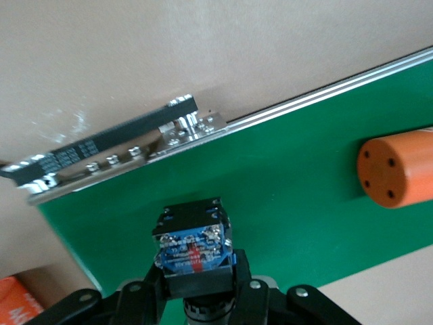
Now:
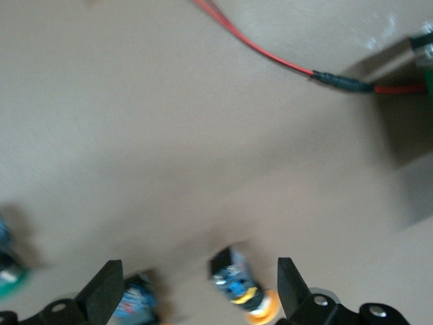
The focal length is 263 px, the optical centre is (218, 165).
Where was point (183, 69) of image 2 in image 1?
out of view
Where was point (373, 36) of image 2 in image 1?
[61, 131]
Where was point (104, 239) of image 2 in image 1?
out of view
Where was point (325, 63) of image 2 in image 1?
[7, 153]
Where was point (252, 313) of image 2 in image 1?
out of view
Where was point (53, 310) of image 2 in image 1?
on the gripper
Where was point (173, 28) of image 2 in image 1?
out of view
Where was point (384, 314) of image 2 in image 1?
on the gripper
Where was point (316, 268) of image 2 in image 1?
out of view
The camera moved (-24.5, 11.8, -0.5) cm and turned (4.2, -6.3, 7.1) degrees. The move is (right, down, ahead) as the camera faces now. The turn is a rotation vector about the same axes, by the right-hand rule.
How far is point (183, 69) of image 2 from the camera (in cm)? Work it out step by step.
Same point in image 1: out of view, so can't triangulate
Estimated depth ≈ 23.0 cm
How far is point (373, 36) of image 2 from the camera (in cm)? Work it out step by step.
Same point in image 1: (61, 131)
Lens distortion: small
With the camera's turn undone = (61, 131) rotated by (-4.2, 6.3, -7.1) degrees = (97, 168)
Shift in x = 97 − 373 = -276 px
Pixels from centre = 97 − 218 = -121 px
Depth = (focal length × move right − pixels from centre × move ahead) ÷ shift = (263 × (-24.5) − (-121) × (-0.5)) ÷ (-276) = (-6443.5 − 60.5) ÷ (-276) = -6504 ÷ (-276) = 23.6 cm
